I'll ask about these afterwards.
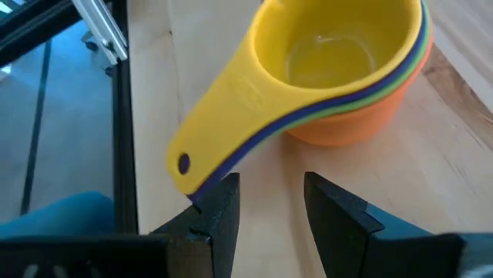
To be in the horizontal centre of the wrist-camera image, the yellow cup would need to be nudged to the left.
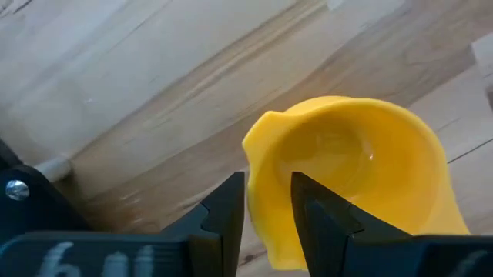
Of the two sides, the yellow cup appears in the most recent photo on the right.
